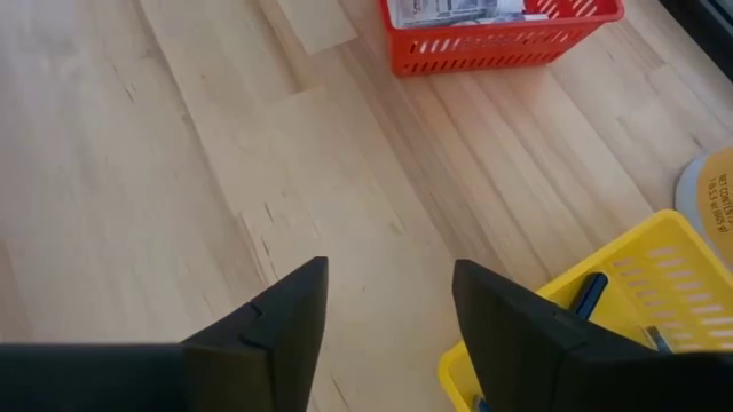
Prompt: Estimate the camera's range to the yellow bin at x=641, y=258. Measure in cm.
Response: 21 cm

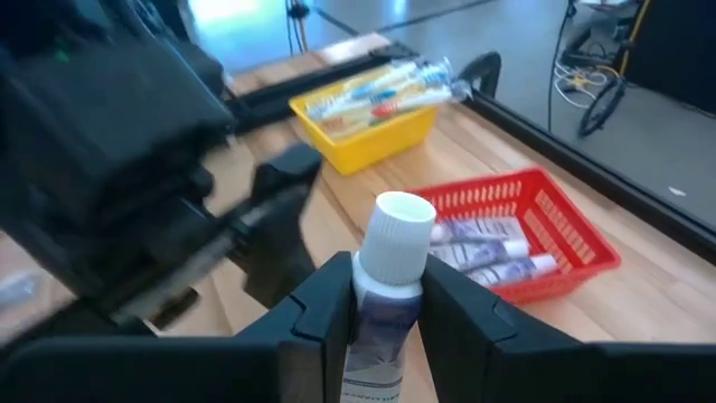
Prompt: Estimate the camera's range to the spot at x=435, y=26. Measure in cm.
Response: 285 cm

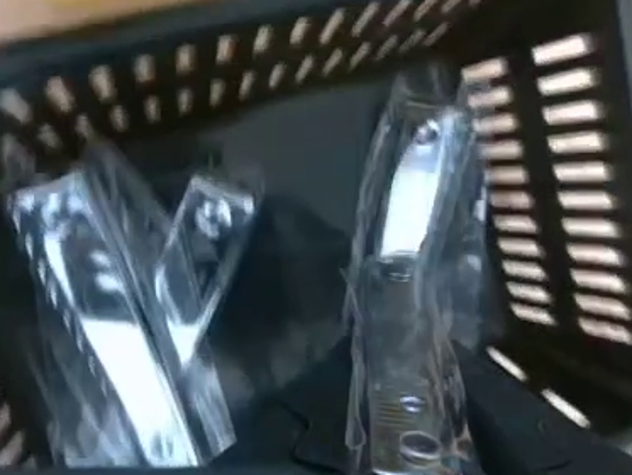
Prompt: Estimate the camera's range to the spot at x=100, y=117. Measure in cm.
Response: 11 cm

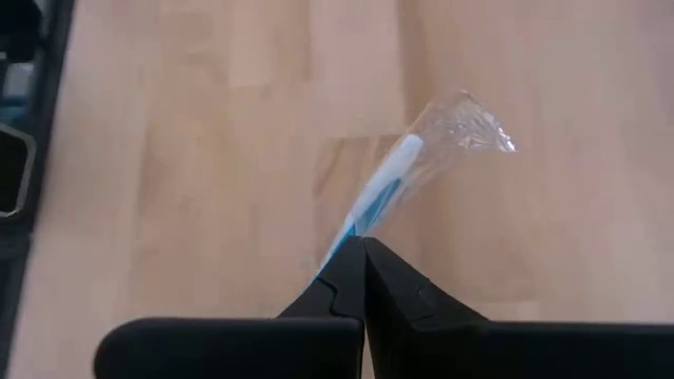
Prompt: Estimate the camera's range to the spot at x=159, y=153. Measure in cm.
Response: 18 cm

